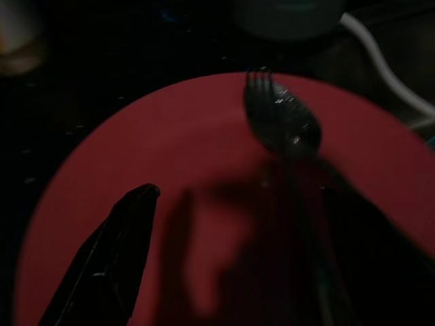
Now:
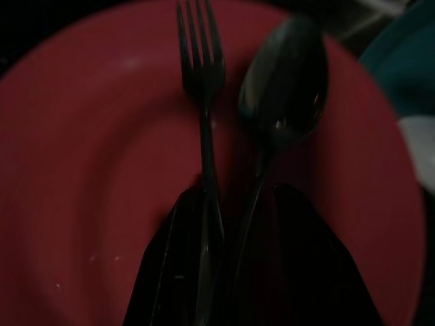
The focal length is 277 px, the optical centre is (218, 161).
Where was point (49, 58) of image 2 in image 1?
[165, 105]
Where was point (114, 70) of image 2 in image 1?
[209, 122]
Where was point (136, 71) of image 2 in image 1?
[227, 126]
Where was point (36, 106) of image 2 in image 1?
[147, 137]
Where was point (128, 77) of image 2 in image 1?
[219, 129]
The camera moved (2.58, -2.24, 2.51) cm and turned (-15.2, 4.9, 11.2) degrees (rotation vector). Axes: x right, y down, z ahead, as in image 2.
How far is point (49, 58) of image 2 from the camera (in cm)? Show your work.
Same point in image 1: (165, 105)
Lens distortion: small
With the camera's turn undone = (165, 105) rotated by (15.2, -4.9, -11.2) degrees = (115, 36)
Shift in x = 115 - 49 = 66 px
Pixels from centre = 115 - 218 = -103 px
Depth = (focal length · move right - pixels from centre · move ahead) / shift = (277 · 2.58 - (-103) · 2.51) / 66 = (714.66 - (-258.53)) / 66 = 973.19 / 66 = 14.7 cm
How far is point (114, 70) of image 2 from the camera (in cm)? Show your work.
Same point in image 1: (209, 122)
Lens distortion: small
With the camera's turn undone = (209, 122) rotated by (15.2, -4.9, -11.2) degrees = (168, 47)
Shift in x = 168 - 114 = 54 px
Pixels from centre = 168 - 218 = -50 px
Depth = (focal length · move right - pixels from centre · move ahead) / shift = (277 · 2.58 - (-50) · 2.51) / 54 = (714.66 - (-125.5)) / 54 = 840.16 / 54 = 15.6 cm
